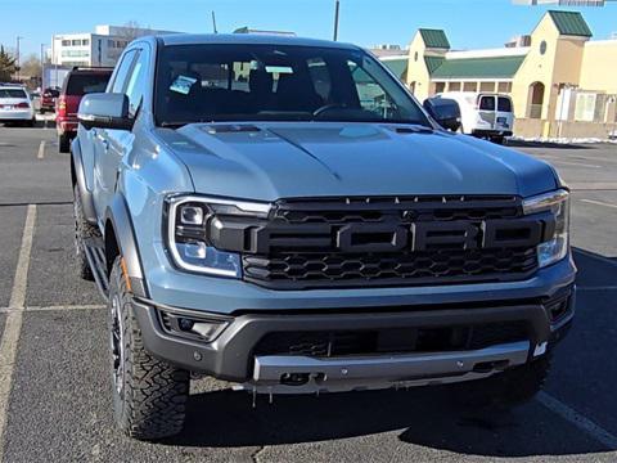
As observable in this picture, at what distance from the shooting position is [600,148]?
32.9 meters

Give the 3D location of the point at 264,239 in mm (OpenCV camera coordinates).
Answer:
(-165, 31, 2842)

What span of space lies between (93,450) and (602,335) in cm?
364

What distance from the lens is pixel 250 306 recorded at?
282 cm

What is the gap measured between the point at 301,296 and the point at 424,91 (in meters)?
63.8

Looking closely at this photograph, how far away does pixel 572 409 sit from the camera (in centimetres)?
411

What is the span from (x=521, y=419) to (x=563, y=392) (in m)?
0.51

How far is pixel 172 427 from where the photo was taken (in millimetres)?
3365

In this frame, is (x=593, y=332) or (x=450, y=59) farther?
(x=450, y=59)

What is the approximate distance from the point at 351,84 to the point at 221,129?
1.22 metres

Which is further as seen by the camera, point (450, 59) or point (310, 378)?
point (450, 59)

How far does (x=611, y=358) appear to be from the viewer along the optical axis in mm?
4933

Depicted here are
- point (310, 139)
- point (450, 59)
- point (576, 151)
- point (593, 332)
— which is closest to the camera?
point (310, 139)

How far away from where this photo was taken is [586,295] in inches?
254

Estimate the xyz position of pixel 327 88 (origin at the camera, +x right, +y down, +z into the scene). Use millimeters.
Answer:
(111, -854, 4549)

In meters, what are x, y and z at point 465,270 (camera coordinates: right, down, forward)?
(0.63, 0.16, 3.08)

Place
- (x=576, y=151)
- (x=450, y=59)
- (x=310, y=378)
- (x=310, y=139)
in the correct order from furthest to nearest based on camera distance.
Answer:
(x=450, y=59) > (x=576, y=151) > (x=310, y=139) > (x=310, y=378)

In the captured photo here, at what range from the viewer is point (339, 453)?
3.51 meters

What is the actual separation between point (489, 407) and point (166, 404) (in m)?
1.75

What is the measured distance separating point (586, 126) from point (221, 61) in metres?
42.7

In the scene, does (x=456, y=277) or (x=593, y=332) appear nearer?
(x=456, y=277)

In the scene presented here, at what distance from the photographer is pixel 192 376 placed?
131 inches

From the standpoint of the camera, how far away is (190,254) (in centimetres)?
293
